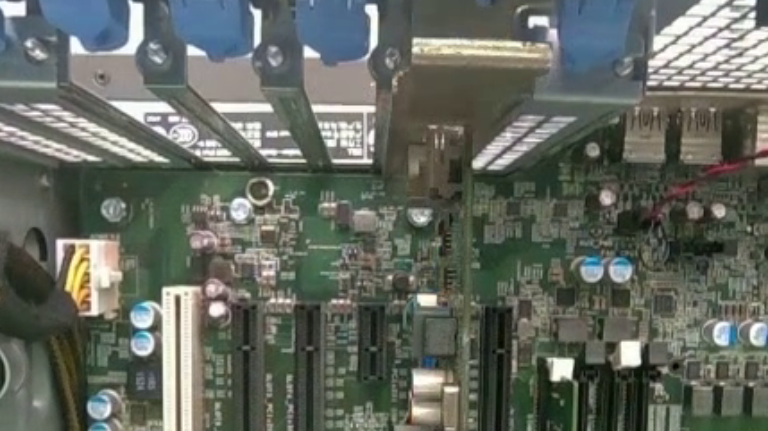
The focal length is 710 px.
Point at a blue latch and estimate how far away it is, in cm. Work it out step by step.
Location: (196, 0)
Opposite edges: (174, 18), (250, 5)
Size in the image = √((250 - 174)² + (18 - 5)²) = 77 px
True size ≈ 1.2 cm
Distance = focal length · true size / size in the image = 710 · 1.2 / 77 = 11.1 cm
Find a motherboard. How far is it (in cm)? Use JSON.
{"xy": [357, 244], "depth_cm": 23.3}
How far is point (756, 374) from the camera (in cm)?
24.0
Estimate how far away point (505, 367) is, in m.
0.234
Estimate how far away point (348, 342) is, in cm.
23.5
